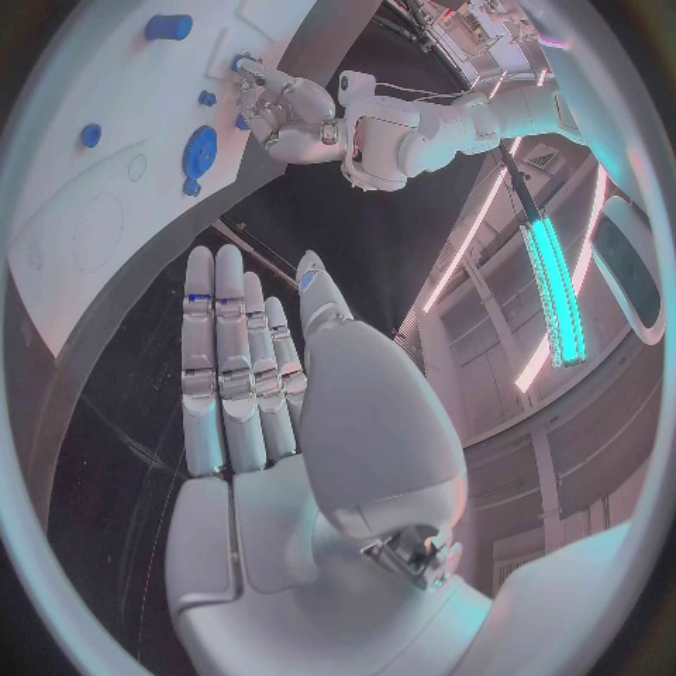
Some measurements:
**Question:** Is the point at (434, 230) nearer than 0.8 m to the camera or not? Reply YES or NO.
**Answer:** NO.

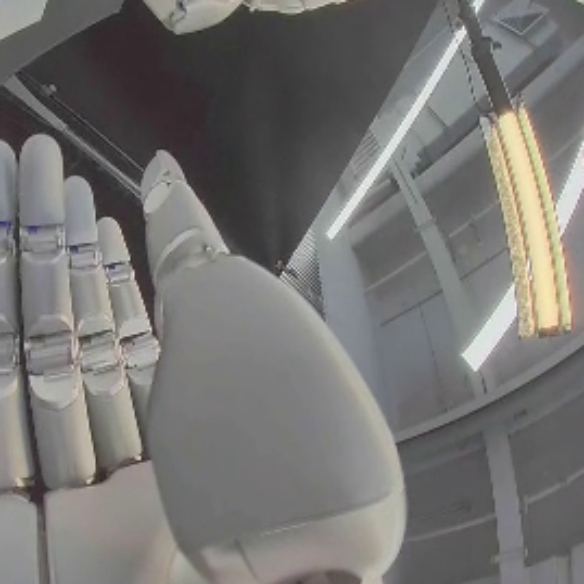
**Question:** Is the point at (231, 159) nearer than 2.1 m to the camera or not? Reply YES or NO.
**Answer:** YES.

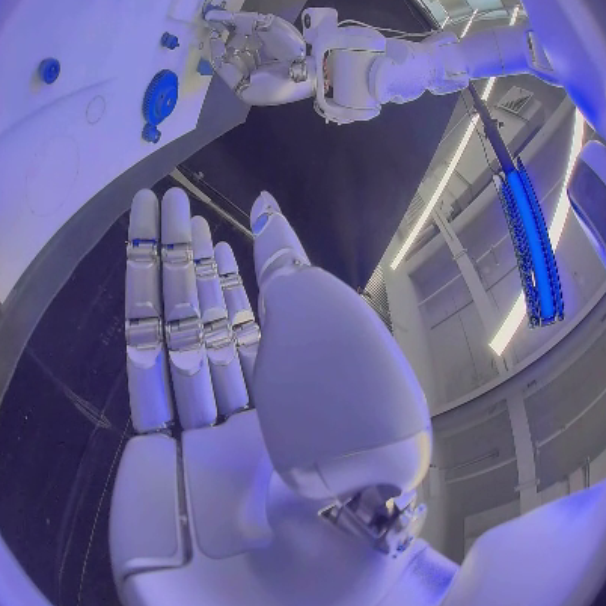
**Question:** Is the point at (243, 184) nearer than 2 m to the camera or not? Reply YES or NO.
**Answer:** YES.

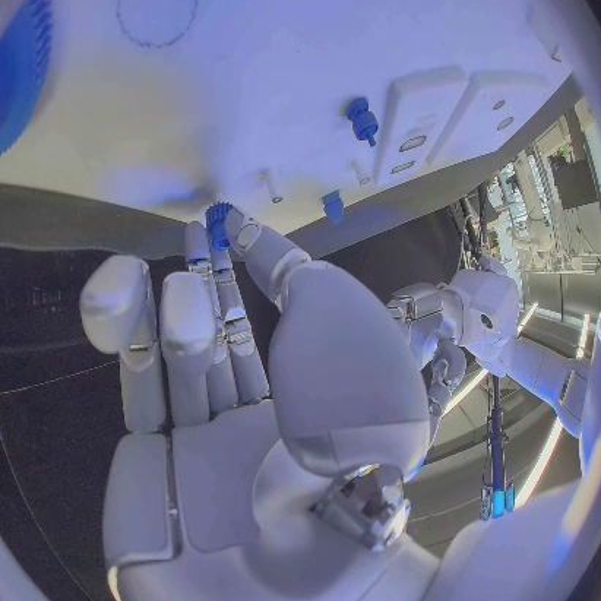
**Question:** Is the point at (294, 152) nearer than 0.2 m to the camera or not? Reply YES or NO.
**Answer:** YES.

